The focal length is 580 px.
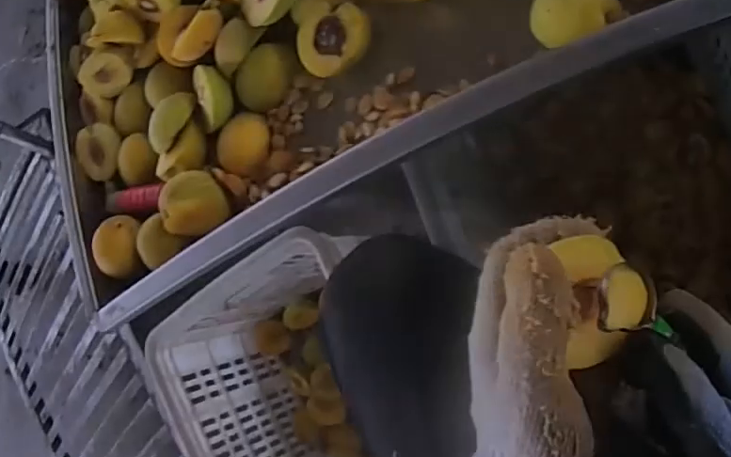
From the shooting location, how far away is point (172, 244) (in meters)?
0.49

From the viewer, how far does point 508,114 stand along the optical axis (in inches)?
31.57

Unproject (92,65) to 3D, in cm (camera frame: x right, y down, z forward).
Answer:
(-28.9, -17.6, 54.2)

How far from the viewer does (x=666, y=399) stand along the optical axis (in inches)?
8.84

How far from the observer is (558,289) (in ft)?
0.74

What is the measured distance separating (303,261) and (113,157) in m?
0.27

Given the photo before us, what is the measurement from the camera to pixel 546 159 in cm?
75.8

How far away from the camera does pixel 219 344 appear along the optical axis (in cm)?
85.9

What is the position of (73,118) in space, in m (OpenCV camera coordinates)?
(-0.328, -0.131, 0.580)

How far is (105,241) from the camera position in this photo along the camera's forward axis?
0.53 metres

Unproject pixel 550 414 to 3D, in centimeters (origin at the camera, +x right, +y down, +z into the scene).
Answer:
(7.6, 7.7, 22.4)

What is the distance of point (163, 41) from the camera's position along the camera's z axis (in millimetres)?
505

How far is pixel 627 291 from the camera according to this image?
0.790 feet
